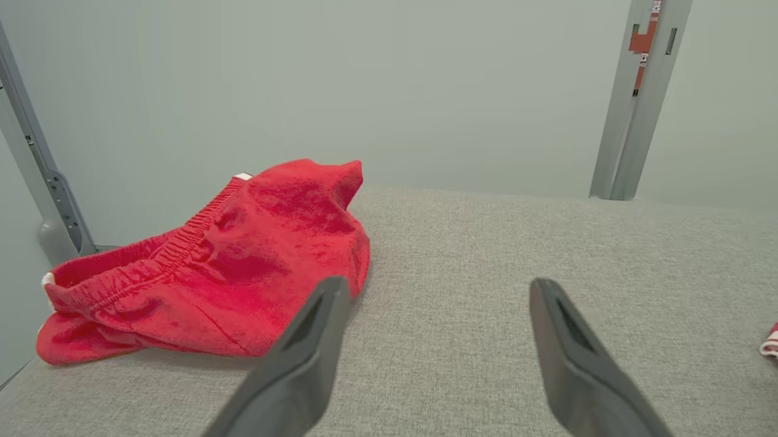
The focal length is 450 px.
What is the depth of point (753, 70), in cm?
62.9
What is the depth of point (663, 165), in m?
0.72
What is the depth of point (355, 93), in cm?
69.9
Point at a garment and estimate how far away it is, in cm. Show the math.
Position in the image: (200, 290)
Endpoints: (54, 363), (349, 215)
Size in the image = sqrt((349 - 54)^2 + (363 - 215)^2) = 330 px
Actual size: about 19.6 cm
Depth = focal length * actual size / size in the image = 450 * 19.6 / 330 = 26.7 cm
